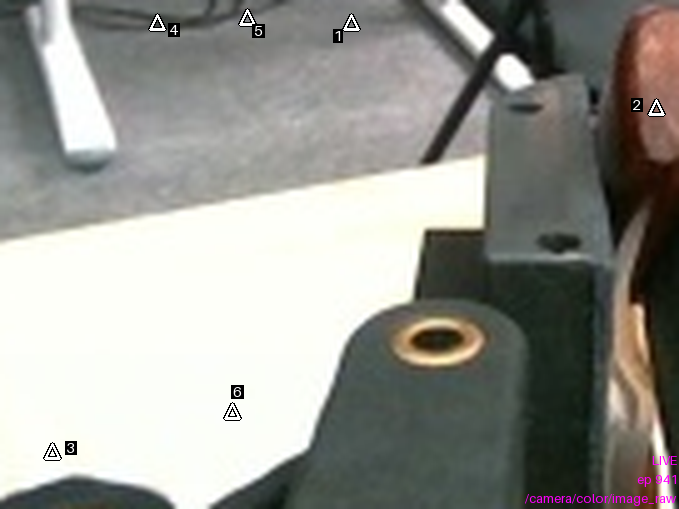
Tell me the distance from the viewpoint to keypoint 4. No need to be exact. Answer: 2.0m
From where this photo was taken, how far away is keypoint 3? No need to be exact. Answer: 0.4m
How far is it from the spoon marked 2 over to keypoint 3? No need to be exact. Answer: 0.4m
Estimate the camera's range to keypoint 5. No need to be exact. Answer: 2.1m
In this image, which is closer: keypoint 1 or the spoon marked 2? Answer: the spoon marked 2
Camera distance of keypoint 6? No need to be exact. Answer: 0.4m
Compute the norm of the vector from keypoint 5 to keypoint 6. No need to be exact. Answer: 1.7m
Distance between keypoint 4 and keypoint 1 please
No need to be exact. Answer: 0.4m
